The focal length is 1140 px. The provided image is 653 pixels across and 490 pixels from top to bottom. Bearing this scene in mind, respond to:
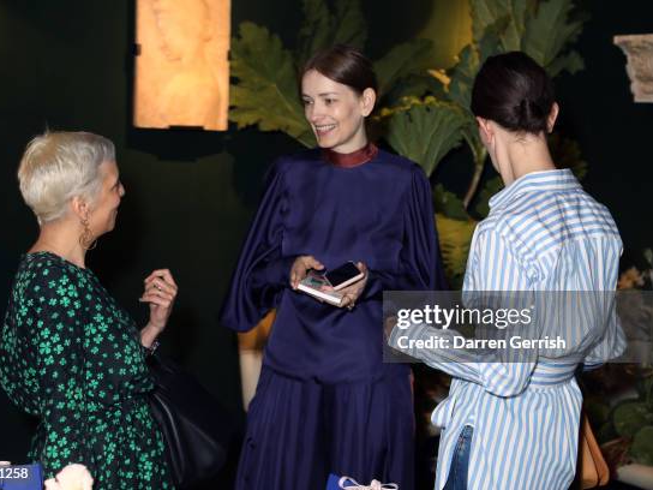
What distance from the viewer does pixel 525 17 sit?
198 inches

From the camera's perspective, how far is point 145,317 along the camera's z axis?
4.83 m

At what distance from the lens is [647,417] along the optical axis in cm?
508

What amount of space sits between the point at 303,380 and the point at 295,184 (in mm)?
590

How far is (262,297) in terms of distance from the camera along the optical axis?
353 centimetres

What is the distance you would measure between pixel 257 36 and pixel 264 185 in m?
1.35

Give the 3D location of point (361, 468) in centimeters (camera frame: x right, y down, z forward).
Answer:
(10, 66, 339)

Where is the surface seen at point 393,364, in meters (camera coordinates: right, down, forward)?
(0.20, 0.35, 3.39)

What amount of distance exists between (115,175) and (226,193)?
238cm

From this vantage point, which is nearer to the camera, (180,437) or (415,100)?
(180,437)

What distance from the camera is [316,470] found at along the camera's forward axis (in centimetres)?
342

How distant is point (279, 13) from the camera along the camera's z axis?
5080 mm

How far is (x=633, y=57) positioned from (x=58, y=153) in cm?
382

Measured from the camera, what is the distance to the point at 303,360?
3378mm

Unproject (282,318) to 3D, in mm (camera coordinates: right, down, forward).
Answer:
(-131, 221, 3419)

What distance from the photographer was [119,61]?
4587 mm

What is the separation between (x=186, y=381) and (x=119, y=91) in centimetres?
206

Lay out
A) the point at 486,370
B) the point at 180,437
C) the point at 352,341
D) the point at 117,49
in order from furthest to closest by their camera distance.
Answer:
the point at 117,49 > the point at 352,341 > the point at 180,437 > the point at 486,370

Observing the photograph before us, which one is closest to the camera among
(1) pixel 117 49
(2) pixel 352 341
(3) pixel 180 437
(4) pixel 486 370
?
(4) pixel 486 370

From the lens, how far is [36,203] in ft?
8.27

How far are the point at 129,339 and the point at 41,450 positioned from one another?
32 cm

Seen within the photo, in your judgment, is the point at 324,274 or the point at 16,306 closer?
the point at 16,306

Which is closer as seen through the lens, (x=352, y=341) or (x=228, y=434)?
(x=228, y=434)
